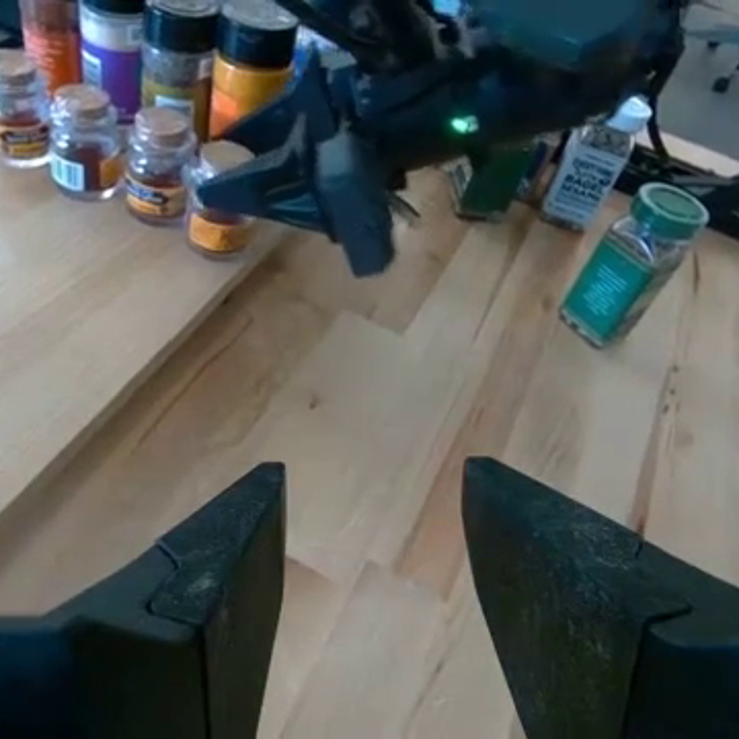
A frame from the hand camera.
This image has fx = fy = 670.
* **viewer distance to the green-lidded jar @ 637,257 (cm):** 43
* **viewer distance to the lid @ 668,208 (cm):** 41
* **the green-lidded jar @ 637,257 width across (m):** 0.05
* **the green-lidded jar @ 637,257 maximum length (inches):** 4
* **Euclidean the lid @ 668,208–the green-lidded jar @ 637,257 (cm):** 3
